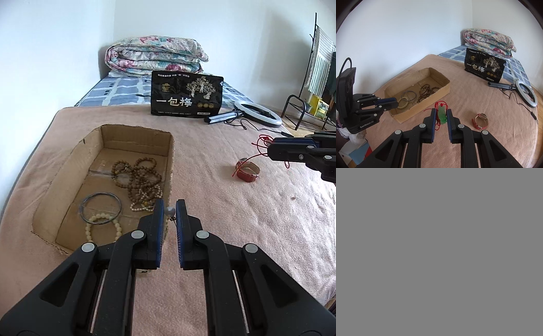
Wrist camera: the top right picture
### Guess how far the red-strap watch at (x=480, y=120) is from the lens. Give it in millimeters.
about 249 mm

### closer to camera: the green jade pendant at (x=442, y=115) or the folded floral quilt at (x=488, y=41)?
the green jade pendant

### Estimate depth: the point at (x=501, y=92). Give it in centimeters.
about 33.4 cm

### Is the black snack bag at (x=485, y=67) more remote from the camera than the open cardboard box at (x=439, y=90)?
yes

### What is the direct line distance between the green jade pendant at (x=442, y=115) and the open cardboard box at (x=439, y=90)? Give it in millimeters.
about 170 mm

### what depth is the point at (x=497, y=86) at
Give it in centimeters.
about 35.0 cm

